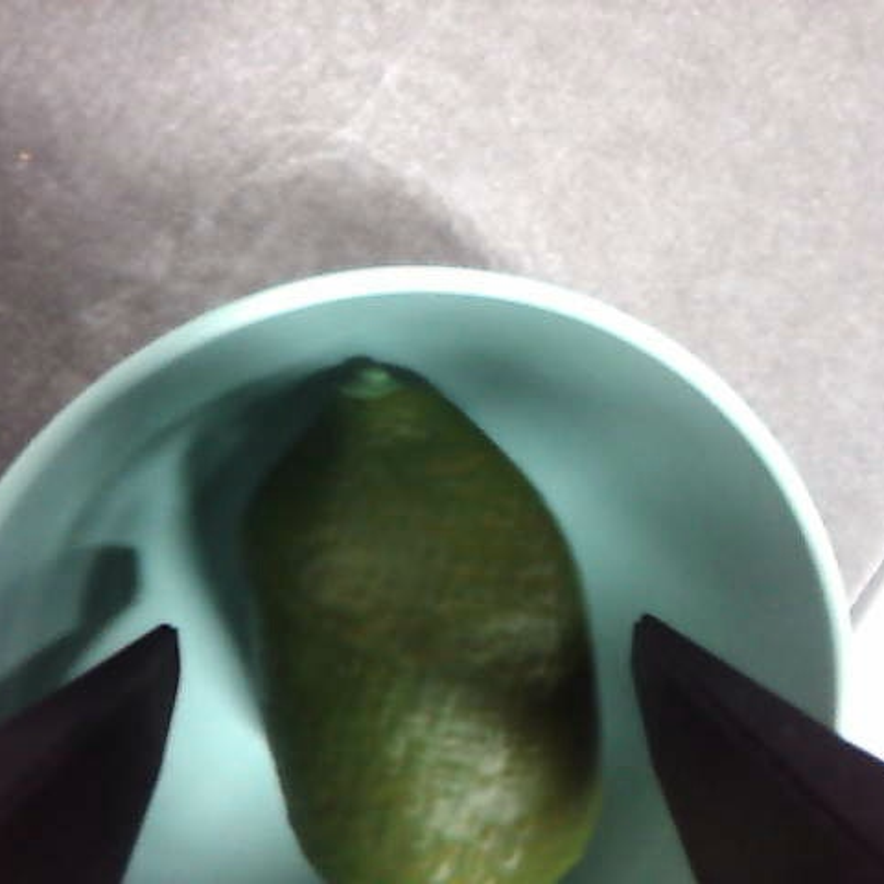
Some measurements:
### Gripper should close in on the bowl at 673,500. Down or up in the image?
up

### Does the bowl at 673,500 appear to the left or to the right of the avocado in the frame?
right

